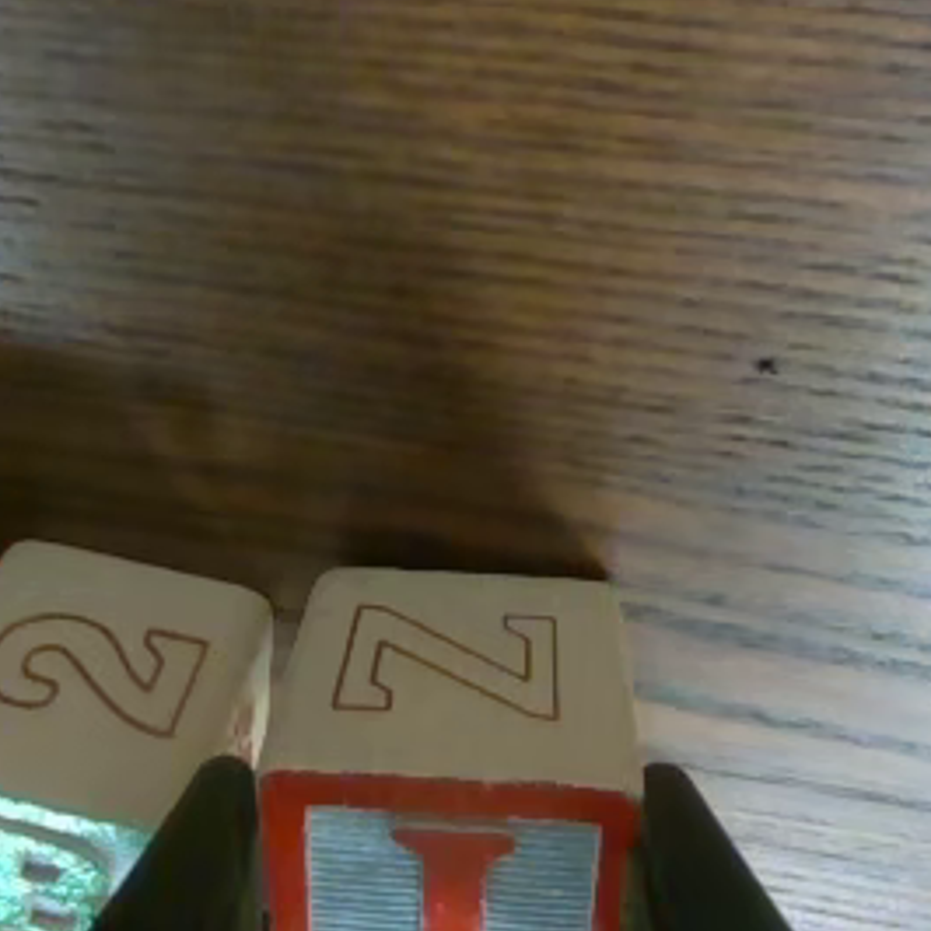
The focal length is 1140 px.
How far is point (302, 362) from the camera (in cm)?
10.5
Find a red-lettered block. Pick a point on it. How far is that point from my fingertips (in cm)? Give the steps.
Where the fingertips would meet: at (439, 826), depth ≈ 9.5 cm
Red-lettered block: at (456, 729), depth ≈ 8.9 cm
Ahead = object depth − fingertip depth = 8.9 − 9.5 = -0.6 cm
Right of the fingertips ≈ 0.1 cm
Down from the fingertips ≈ -1.0 cm
Total distance = √(ahead² + right² + down²) = √((-0.6)² + 0.1² + (-1.0)²) = 1.2 cm
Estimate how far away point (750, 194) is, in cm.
8.9
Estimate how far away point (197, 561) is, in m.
0.122
